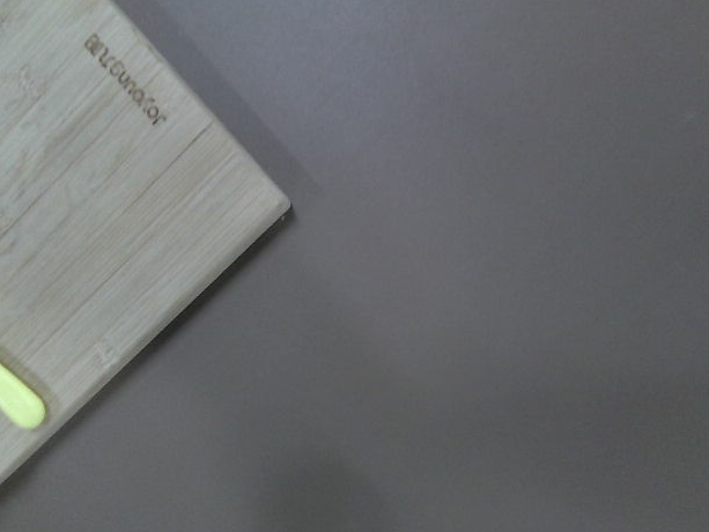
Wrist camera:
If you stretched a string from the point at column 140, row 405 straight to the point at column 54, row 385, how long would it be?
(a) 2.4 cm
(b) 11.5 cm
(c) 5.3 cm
c
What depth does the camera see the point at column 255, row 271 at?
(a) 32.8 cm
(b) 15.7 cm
a
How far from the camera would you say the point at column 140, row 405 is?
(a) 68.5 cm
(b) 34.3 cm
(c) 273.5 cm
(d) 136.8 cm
b
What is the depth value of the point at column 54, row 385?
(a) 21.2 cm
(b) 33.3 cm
b
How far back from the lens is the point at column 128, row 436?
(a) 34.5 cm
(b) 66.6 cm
a
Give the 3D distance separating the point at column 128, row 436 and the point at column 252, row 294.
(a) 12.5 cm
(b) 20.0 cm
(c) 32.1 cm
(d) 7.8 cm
a
